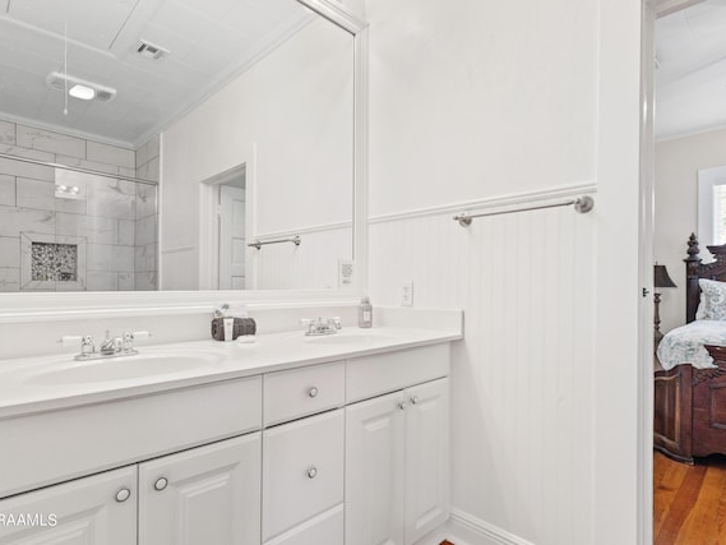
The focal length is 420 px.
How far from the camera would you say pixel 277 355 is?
1231 mm

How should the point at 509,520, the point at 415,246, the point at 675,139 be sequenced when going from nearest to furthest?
the point at 509,520 → the point at 415,246 → the point at 675,139

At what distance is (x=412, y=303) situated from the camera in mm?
1951

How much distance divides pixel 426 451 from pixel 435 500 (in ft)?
0.73

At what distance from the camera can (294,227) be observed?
2.05 meters

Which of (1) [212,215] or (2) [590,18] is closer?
(2) [590,18]

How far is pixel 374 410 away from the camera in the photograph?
1.41 metres

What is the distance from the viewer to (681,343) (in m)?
2.54

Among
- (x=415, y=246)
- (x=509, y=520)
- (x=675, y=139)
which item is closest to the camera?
(x=509, y=520)

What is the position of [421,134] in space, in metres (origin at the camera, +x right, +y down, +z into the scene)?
(0.27, -0.63, 1.92)

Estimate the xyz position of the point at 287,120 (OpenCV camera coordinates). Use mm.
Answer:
(-371, -743, 2030)

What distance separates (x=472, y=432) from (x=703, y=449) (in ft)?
5.54

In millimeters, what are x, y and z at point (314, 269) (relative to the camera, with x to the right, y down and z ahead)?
(-243, -13, 2064)

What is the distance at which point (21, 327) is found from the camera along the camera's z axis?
119 centimetres

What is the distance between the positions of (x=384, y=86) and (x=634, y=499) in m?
1.96

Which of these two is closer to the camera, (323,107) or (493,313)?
(493,313)

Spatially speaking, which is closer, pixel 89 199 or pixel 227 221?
pixel 89 199

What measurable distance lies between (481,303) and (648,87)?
905mm

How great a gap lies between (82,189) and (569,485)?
1.93m

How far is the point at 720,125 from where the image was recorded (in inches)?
161

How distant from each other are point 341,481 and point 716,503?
1967 millimetres

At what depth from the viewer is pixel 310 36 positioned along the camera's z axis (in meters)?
2.08

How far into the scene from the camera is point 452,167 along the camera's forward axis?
180cm
